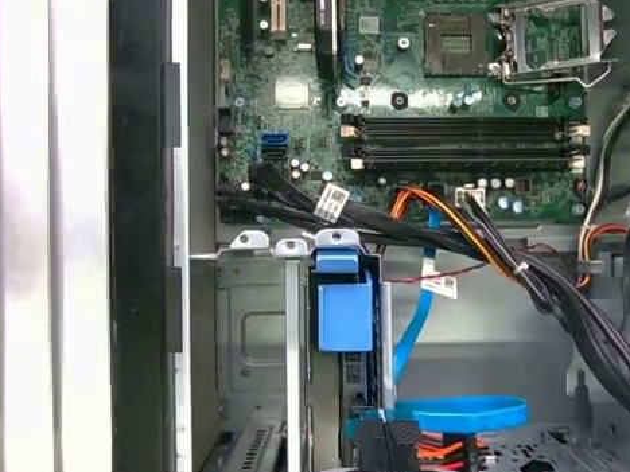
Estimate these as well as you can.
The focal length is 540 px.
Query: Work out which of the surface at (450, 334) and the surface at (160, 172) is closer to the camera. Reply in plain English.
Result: Depth-wise, of the surface at (450, 334) and the surface at (160, 172), the nearer is the surface at (160, 172).
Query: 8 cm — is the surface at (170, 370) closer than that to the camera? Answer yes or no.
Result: no
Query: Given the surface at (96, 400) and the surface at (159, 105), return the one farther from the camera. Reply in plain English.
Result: In terms of distance to the camera, between the surface at (96, 400) and the surface at (159, 105) the larger belongs to the surface at (96, 400).
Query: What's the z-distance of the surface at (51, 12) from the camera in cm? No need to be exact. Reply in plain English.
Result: The surface at (51, 12) lies at roughly 38 cm from the camera.
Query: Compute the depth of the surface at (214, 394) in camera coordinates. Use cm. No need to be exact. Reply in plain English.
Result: The distance between the camera and the surface at (214, 394) comes out to 35 cm.
